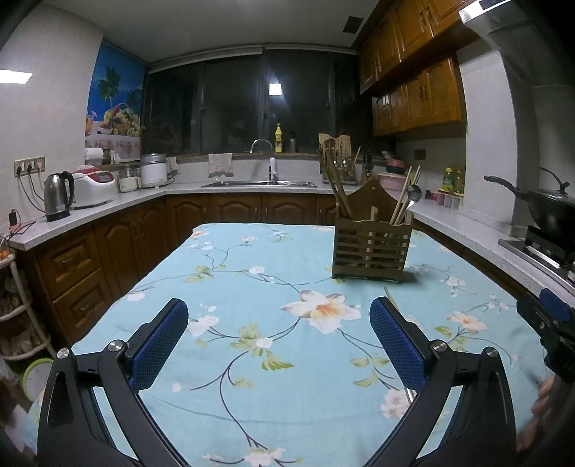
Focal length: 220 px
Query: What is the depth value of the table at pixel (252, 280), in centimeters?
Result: 39.9 centimetres
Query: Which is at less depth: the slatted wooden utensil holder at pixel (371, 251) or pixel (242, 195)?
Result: the slatted wooden utensil holder at pixel (371, 251)
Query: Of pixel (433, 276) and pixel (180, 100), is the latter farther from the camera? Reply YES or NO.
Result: YES
